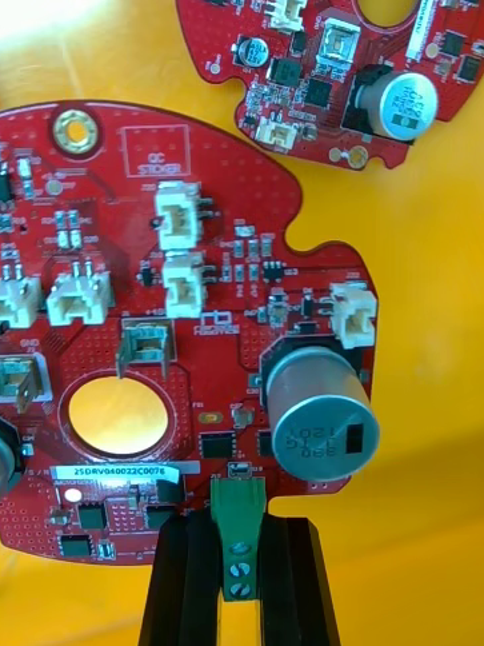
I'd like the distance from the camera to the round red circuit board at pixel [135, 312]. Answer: roughly 3.8 in
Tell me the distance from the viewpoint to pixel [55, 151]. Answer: roughly 3.2 in
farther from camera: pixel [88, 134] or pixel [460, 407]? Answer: pixel [460, 407]
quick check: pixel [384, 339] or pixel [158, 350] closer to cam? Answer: pixel [158, 350]
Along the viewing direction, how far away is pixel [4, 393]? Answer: roughly 3.9 in
